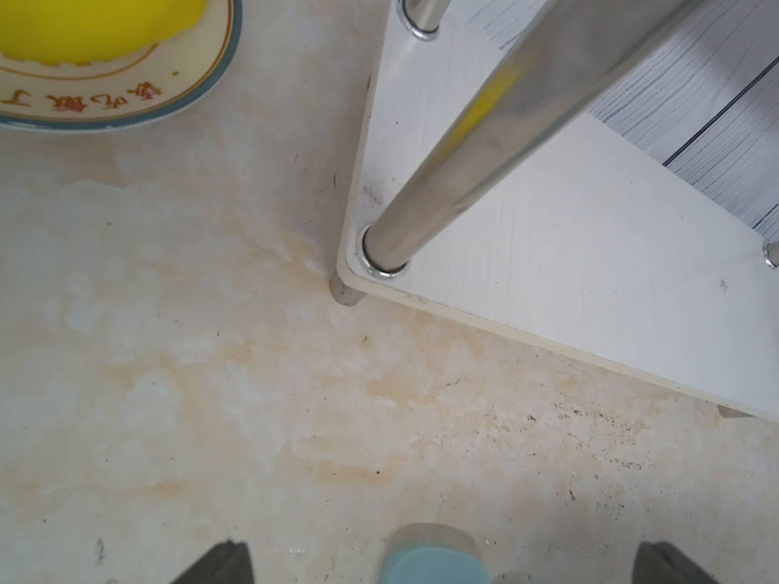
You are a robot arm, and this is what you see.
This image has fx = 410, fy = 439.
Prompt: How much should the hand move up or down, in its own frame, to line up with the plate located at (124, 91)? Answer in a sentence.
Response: Seen from the wrist camera, the plate sits off the gripper axis vertically, at 0.092 meters up.

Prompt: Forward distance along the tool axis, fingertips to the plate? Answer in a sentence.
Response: Moving straight along its axis, the tool tip reaches the level of the plate after 0.184 meters.

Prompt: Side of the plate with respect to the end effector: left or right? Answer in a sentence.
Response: In this image, the plate sits on the gripper's left.

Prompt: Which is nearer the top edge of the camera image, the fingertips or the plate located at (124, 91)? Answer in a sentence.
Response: The plate located at (124, 91) is nearer the top of the camera image than the fingertips.

